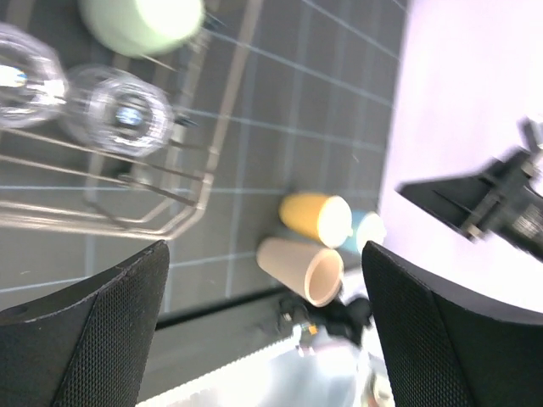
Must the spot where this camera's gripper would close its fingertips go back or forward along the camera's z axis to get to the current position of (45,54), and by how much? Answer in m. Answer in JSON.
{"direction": "forward", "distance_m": 0.082}

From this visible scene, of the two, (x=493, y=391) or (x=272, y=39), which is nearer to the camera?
(x=493, y=391)

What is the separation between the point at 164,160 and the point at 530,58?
2.422ft

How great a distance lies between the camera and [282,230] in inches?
24.41

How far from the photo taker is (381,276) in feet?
0.390

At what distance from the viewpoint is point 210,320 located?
538mm

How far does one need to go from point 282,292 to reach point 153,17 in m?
0.514

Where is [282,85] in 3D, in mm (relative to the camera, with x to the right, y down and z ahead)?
(18, -201, 556)

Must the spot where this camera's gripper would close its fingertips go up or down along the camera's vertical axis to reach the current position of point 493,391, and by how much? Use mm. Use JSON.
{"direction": "down", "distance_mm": 18}

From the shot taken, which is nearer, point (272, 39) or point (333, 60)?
point (272, 39)

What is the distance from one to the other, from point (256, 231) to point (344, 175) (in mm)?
261

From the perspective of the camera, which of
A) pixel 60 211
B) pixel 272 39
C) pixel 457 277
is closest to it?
pixel 60 211

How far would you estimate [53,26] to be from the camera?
0.333 meters

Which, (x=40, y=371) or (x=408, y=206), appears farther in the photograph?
(x=408, y=206)

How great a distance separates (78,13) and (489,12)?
79.7 centimetres

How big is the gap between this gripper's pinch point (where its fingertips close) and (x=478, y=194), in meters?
0.288

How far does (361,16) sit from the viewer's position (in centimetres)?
66.9

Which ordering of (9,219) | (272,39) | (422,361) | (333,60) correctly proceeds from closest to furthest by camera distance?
1. (422,361)
2. (9,219)
3. (272,39)
4. (333,60)

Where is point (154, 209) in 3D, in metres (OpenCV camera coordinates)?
(-0.156, 0.006, 0.442)

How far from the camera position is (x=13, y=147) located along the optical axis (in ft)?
1.070

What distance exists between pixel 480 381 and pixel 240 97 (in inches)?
19.22

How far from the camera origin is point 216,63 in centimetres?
46.6

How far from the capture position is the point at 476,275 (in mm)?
746

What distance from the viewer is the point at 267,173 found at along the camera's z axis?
0.569 meters

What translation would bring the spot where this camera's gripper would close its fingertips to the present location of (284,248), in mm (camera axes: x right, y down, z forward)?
(24, 52, 399)

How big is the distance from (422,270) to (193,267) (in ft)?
1.431

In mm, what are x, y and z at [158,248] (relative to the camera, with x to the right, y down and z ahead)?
(-45, 17, 131)
